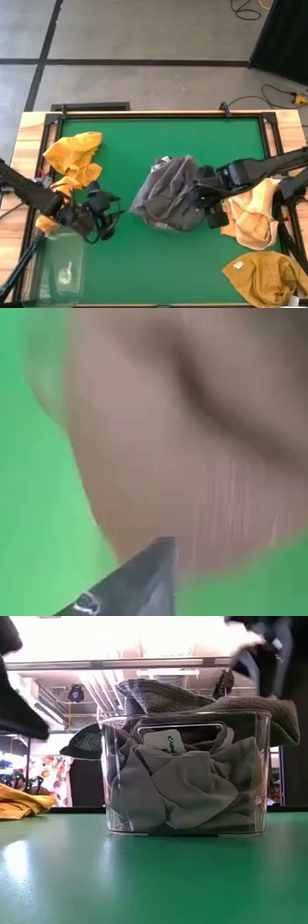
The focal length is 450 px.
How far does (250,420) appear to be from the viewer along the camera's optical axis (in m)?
0.230

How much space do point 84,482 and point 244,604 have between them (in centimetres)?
11.3

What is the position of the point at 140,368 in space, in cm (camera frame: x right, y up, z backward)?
(-0.6, 5.0, -24.5)

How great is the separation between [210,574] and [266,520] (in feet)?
0.144

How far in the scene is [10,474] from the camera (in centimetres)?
25.7

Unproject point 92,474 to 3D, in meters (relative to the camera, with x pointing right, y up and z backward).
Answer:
(-0.033, -0.007, -0.252)

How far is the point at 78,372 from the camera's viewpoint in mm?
251

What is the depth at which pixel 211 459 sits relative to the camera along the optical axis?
0.241 metres

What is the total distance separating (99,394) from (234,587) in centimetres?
13.0

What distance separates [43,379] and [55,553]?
0.312 ft

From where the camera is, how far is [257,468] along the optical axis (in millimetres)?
237

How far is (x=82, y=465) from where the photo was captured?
0.253 metres

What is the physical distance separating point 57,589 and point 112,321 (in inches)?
5.88

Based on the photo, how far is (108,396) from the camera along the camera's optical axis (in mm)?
249

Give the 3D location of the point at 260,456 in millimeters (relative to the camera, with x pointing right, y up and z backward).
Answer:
(58, 3, -236)

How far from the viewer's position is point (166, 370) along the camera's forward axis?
24.2 centimetres

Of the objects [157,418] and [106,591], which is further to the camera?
[157,418]

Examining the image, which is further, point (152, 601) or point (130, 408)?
point (130, 408)

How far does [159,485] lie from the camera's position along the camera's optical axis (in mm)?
246

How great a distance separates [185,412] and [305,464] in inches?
2.77

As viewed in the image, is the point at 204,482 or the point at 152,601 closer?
the point at 152,601
